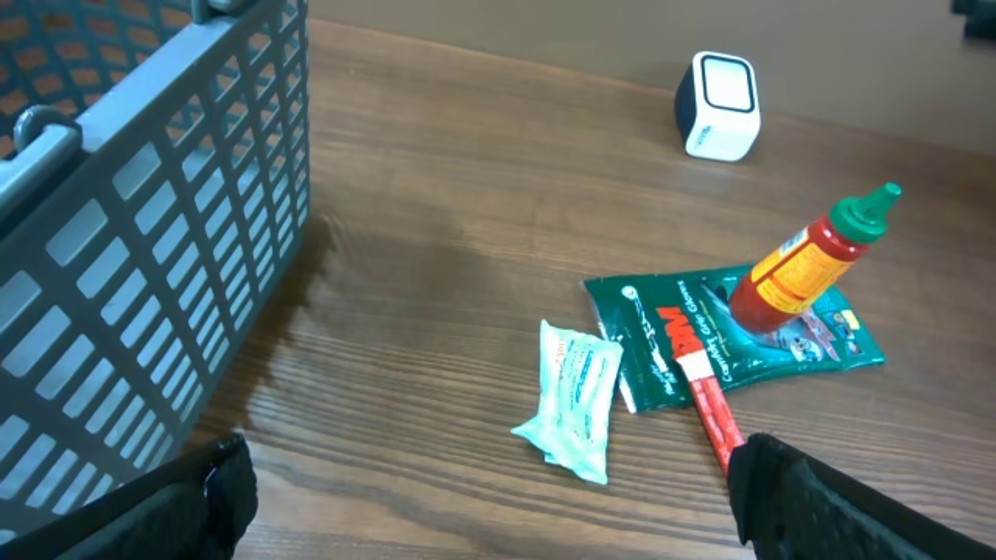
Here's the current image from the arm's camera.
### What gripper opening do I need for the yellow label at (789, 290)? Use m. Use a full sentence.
The yellow label at (789, 290) has a width of 0.039 m.

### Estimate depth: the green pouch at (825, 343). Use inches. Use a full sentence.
The range from the camera to the green pouch at (825, 343) is 19.9 in.

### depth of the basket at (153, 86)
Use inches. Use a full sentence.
The range from the camera to the basket at (153, 86) is 7.4 in.

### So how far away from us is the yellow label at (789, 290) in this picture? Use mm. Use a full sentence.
Along the camera's viewing axis, the yellow label at (789, 290) is 437 mm out.

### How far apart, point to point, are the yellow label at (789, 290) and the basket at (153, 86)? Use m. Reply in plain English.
Straight-line distance, the yellow label at (789, 290) to the basket at (153, 86): 0.464 m.

